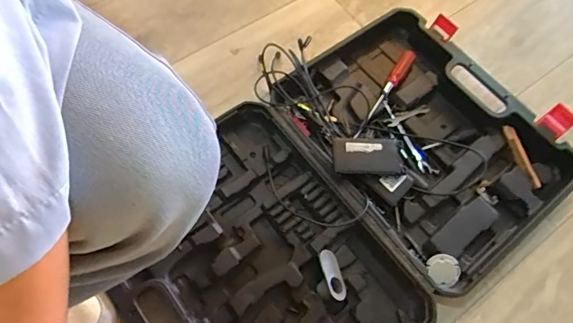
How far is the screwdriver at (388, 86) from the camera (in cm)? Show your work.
Edge pixels: (413, 51), (354, 138)
Physical size parallel to the image plane: about 17.6 cm
Size in the image = sqrt((413 - 354)^2 + (138 - 51)^2) = 105 px
Focal length: about 430 px
Distance from the camera = focal length * physical size / size in the image = 430 * 17.6 / 105 = 72.1 cm
